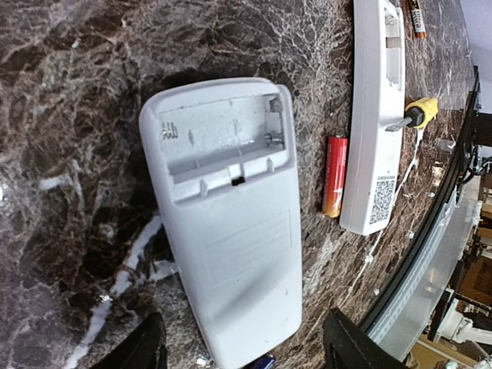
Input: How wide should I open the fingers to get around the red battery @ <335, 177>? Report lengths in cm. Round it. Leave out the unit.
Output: 1
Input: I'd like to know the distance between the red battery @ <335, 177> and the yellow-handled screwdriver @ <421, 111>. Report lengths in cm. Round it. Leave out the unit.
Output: 9
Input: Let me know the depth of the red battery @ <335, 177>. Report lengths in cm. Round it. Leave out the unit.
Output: 13
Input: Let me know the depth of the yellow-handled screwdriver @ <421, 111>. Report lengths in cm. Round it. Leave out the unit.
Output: 15
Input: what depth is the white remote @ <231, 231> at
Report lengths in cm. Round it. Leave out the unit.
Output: 9
